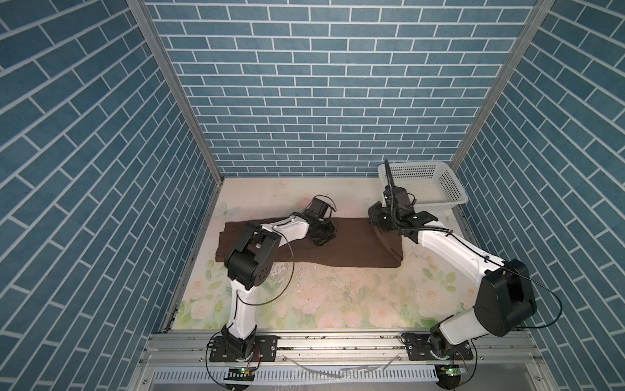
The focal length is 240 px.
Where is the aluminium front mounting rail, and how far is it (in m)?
(188, 348), 0.766 m
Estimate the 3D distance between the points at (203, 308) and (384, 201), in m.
0.715
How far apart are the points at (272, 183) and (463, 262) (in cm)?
92.8
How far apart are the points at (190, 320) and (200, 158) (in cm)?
67.0
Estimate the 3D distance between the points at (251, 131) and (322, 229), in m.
0.553
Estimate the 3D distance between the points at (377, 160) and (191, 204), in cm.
87.2
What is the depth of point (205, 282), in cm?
89.0
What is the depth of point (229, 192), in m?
1.194
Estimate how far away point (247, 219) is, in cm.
107.5
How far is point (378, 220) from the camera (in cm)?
78.7
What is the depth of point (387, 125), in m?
1.040
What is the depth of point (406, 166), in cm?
117.0
